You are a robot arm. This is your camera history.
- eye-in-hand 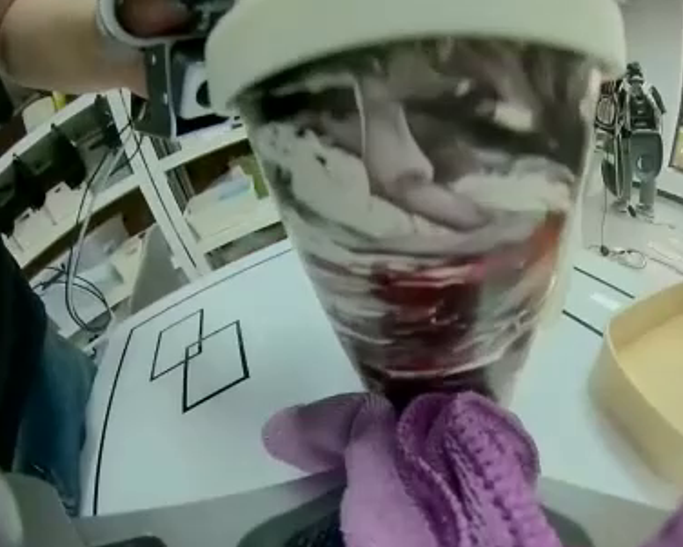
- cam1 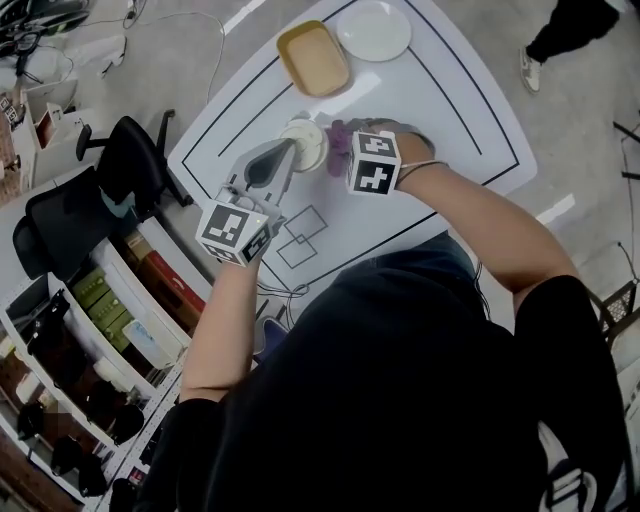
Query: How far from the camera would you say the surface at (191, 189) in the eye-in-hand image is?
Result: 6.0 ft
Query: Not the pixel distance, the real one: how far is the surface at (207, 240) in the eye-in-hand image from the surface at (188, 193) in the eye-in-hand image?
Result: 1.9 ft
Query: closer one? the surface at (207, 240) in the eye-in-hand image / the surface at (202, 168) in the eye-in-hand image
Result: the surface at (207, 240) in the eye-in-hand image
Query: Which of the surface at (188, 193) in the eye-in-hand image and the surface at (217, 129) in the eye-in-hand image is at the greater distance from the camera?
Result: the surface at (188, 193) in the eye-in-hand image
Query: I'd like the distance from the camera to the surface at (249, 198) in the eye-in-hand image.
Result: 4.9 ft
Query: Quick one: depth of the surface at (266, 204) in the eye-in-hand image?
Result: 5.4 ft
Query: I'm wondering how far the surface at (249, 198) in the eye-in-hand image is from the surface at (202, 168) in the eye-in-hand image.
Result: 2.0 ft
